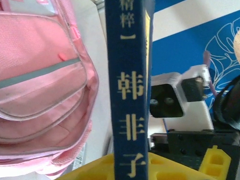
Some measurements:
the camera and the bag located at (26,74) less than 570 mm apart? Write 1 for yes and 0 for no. 1
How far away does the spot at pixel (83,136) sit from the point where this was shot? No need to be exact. 34 cm
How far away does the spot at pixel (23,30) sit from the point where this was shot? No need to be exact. 28 cm
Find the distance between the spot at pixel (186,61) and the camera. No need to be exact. 71 cm
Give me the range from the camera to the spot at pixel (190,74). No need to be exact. 18 cm
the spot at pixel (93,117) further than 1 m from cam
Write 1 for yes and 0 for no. 0
